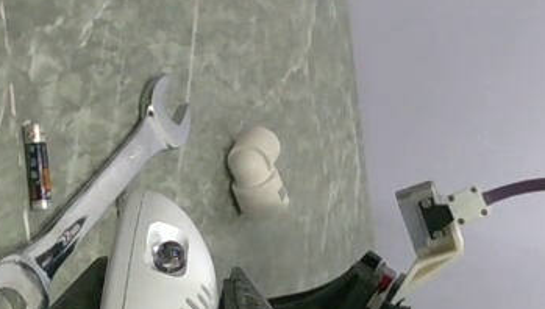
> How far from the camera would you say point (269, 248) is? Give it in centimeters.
around 57.1 cm
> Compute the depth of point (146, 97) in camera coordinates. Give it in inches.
around 16.6 in
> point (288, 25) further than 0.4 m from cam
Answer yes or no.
yes
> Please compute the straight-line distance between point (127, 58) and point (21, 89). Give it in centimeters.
around 9.9 cm
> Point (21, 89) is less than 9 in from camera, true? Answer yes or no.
no
